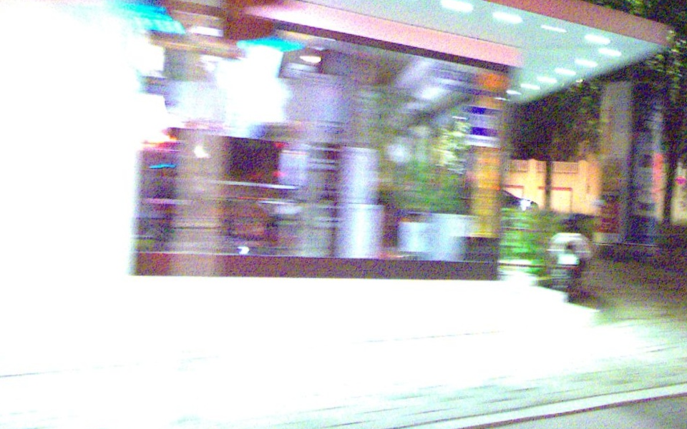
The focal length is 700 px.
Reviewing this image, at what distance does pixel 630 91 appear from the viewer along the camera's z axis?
15276mm

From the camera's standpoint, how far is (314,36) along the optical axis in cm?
727

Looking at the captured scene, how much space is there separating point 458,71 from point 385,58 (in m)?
4.30

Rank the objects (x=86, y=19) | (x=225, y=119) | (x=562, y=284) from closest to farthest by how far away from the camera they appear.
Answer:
(x=86, y=19) < (x=225, y=119) < (x=562, y=284)

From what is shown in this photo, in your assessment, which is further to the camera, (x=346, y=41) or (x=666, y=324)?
(x=666, y=324)

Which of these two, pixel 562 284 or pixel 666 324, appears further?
pixel 562 284

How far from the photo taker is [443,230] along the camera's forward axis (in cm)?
732

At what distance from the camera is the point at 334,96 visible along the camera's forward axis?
6945 millimetres

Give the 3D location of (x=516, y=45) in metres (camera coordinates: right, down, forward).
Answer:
(1.90, -1.79, 7.55)

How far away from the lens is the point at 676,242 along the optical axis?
1869 centimetres

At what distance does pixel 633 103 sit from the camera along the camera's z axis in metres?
15.2

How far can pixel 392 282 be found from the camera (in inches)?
272

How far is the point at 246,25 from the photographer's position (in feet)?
15.2

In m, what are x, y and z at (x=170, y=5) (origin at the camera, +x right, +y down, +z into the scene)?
(-1.04, -1.23, 4.46)

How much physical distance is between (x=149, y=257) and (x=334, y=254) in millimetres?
1613

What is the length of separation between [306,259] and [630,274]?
7311mm

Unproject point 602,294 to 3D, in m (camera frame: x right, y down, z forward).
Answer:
(3.62, 1.08, 9.51)

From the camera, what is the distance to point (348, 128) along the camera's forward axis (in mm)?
6832

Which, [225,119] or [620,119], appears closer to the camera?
[225,119]

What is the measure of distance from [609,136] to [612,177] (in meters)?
0.93

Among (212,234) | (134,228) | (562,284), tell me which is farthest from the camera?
(562,284)

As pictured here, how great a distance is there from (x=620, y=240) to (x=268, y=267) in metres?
11.2

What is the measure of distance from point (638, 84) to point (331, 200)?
11258 millimetres
